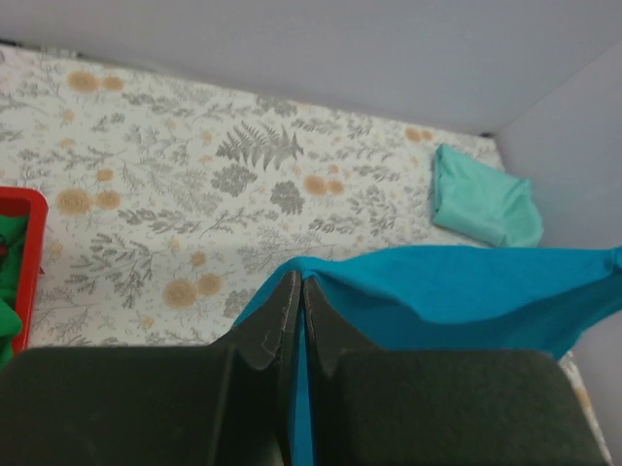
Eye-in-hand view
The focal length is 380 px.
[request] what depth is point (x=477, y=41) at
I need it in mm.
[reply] From the lens, point (x=477, y=41) is about 659 millimeters away.
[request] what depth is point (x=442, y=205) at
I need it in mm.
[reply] From the lens, point (x=442, y=205) is about 699 millimeters away.
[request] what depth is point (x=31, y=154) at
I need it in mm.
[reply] From the lens, point (x=31, y=154) is about 493 millimeters away.
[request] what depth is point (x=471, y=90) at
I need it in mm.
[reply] From the lens, point (x=471, y=90) is about 773 millimeters away.
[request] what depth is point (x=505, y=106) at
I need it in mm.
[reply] From the lens, point (x=505, y=106) is about 831 millimeters away.
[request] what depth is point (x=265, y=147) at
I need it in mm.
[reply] From the lens, point (x=265, y=147) is about 643 millimeters away.
